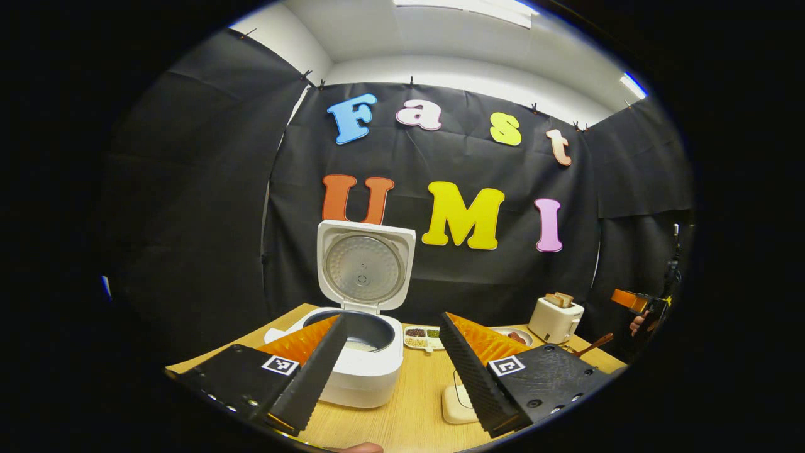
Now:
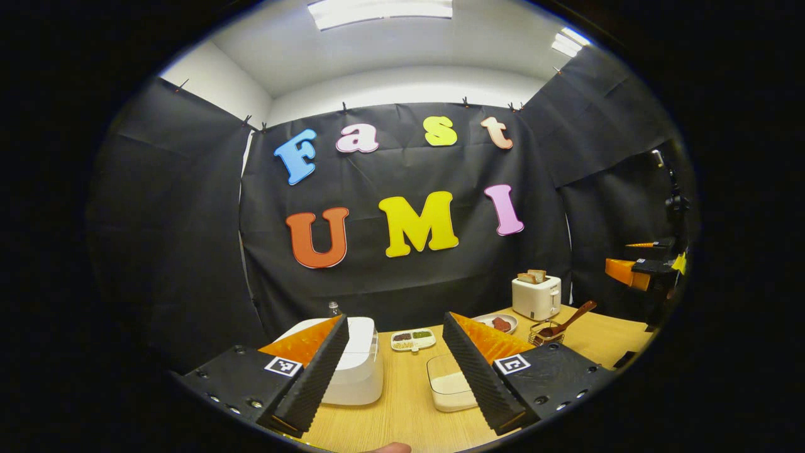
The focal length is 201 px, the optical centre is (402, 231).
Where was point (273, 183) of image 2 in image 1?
[319, 139]
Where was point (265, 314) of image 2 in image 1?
[271, 276]
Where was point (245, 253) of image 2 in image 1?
[269, 203]
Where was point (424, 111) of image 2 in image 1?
[493, 105]
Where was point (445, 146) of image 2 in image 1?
[508, 145]
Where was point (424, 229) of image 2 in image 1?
[468, 224]
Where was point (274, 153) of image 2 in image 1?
[327, 109]
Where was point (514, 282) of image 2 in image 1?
[540, 300]
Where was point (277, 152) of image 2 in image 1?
[330, 109]
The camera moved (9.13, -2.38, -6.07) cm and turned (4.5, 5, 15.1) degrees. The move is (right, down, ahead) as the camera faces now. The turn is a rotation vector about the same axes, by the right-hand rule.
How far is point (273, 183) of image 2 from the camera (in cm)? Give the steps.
Match in image 1: (319, 139)
Lens distortion: too large to triangulate
Estimated depth ≈ 84.7 cm
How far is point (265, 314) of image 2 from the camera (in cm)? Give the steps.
Match in image 1: (271, 276)
Lens distortion: too large to triangulate
Estimated depth ≈ 73.7 cm
